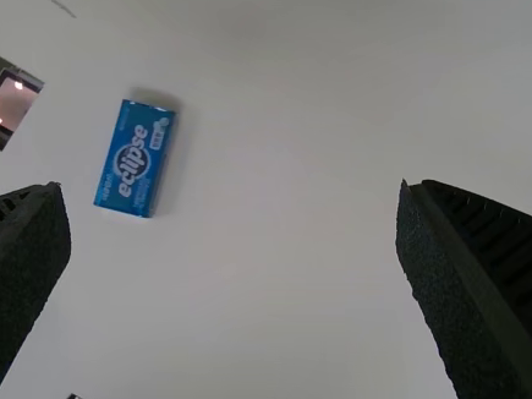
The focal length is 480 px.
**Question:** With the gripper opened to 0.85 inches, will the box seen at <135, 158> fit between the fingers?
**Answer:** no

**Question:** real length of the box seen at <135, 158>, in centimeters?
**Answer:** My estimate is 7.6 centimeters.

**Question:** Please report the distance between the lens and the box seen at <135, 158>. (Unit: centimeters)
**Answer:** I'd estimate 33.2 centimeters.

